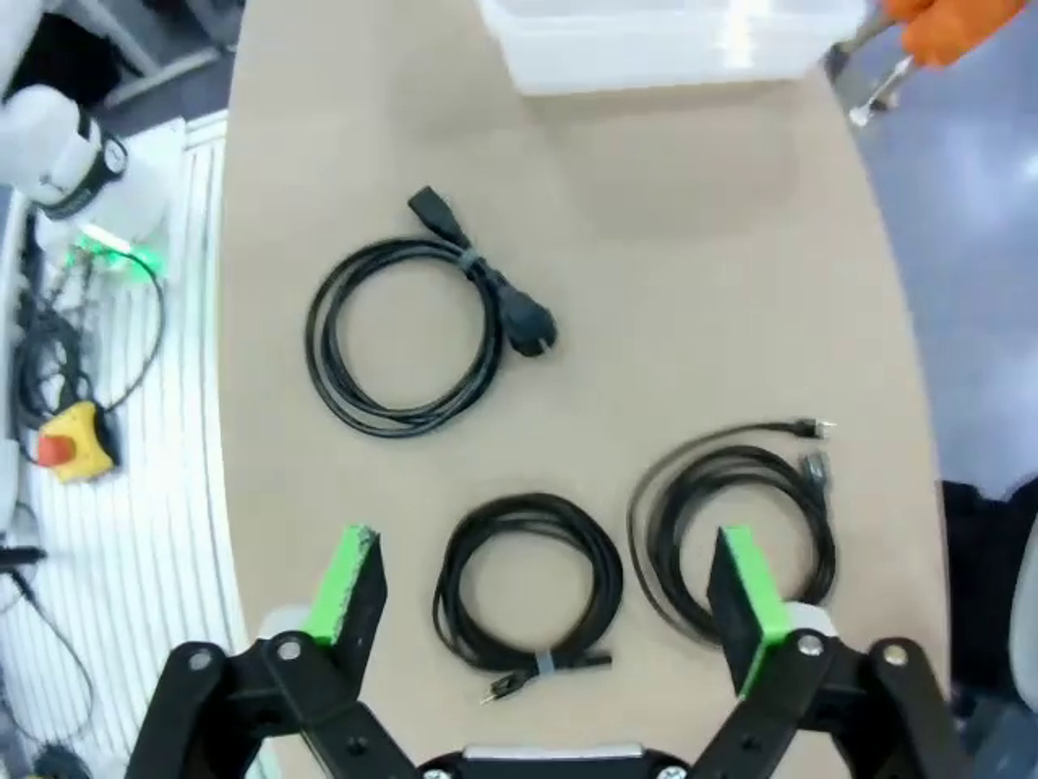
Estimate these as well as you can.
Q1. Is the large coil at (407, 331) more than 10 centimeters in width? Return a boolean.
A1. True

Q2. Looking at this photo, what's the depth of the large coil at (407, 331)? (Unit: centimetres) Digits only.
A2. 44.7

